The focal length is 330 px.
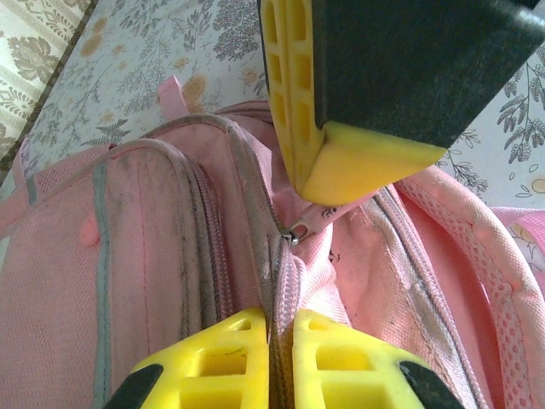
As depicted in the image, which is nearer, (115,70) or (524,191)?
(524,191)

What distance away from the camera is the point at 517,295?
0.390 feet

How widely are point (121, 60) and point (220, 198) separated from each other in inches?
15.50

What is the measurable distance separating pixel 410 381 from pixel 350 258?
0.068 m

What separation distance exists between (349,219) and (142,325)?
0.283 ft

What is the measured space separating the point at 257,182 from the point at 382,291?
5.8cm

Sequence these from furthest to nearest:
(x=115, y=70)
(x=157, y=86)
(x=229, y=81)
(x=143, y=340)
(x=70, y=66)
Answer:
1. (x=70, y=66)
2. (x=115, y=70)
3. (x=157, y=86)
4. (x=229, y=81)
5. (x=143, y=340)

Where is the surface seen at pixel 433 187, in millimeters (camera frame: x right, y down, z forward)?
(67, -7, 139)

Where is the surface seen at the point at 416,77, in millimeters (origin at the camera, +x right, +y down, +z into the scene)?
(29, -26, 68)

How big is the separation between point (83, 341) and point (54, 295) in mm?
36

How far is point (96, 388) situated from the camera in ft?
0.413

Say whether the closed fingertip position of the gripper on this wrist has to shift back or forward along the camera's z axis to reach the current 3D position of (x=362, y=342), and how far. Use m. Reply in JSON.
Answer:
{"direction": "back", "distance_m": 0.022}

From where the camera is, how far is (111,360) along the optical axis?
12.6 centimetres

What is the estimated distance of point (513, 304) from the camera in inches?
4.71

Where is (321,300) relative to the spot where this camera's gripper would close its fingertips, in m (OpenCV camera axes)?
(0.013, -0.004, 0.013)

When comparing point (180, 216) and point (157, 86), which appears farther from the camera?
point (157, 86)

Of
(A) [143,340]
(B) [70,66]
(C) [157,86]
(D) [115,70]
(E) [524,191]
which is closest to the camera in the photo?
(A) [143,340]

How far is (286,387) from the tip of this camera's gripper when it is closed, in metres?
0.022

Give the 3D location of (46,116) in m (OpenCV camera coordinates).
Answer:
(-0.310, -0.120, 0.445)

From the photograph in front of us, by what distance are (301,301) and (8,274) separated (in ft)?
0.585

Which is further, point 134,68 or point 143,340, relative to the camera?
point 134,68

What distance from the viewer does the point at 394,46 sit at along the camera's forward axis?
6.4cm

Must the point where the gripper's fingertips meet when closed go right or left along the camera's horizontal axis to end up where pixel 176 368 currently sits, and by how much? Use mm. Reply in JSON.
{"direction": "left", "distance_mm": 21}

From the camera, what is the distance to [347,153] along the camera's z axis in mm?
77

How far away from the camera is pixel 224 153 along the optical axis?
0.437 ft

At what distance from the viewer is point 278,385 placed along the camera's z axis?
74mm

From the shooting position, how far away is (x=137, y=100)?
0.377 meters
